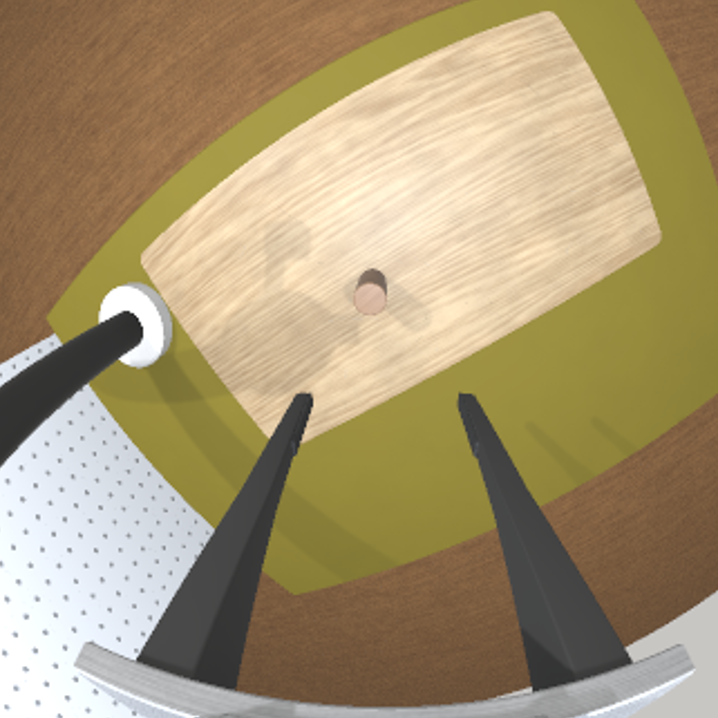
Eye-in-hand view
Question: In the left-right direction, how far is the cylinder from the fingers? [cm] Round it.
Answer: 1 centimetre left.

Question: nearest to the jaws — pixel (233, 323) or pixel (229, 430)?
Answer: Pixel (233, 323).

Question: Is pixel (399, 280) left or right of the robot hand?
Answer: Right.

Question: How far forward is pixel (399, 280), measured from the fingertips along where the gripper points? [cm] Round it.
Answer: 22 centimetres.

